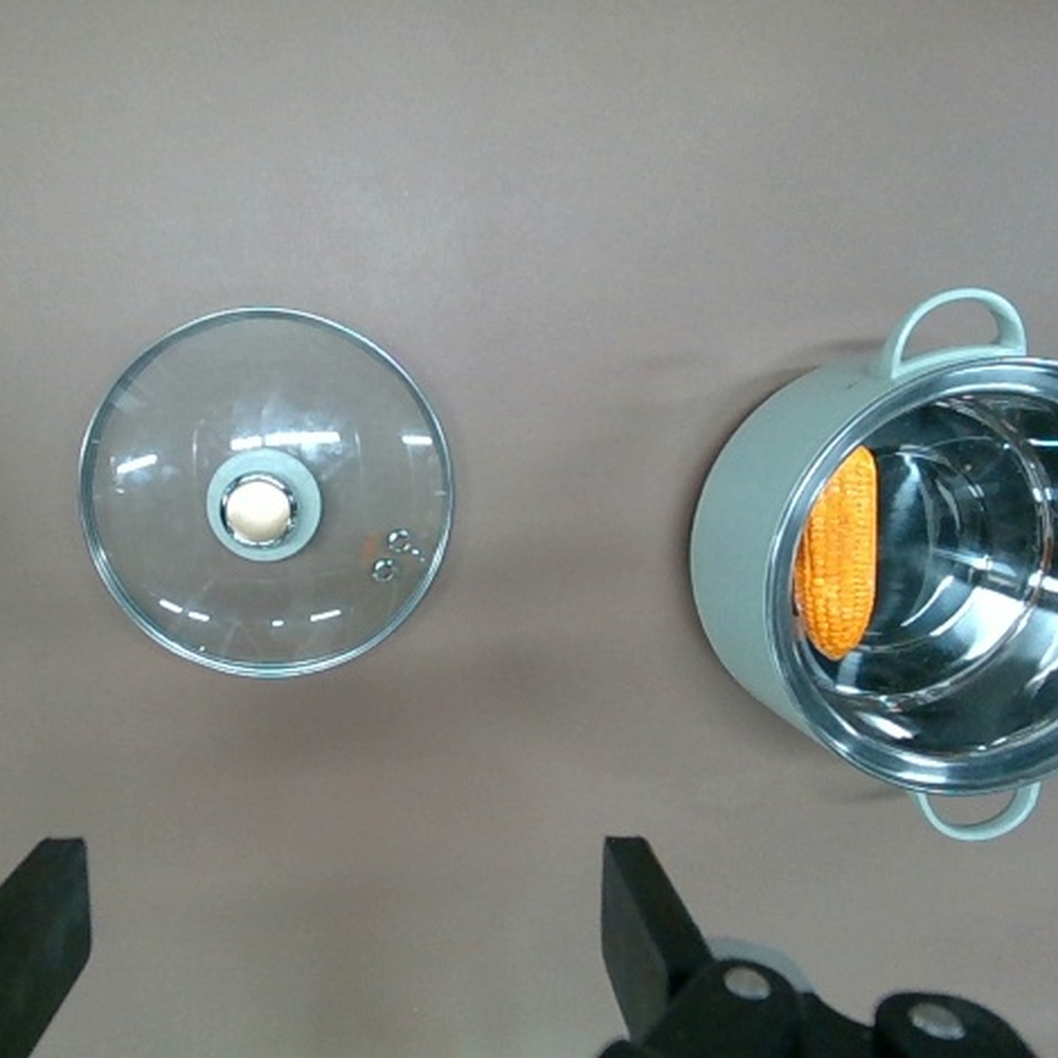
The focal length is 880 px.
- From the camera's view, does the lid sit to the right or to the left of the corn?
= left
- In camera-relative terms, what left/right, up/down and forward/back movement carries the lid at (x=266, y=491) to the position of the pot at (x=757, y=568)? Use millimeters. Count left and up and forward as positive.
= [-272, -43, -42]
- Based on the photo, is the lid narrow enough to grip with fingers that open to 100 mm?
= nope
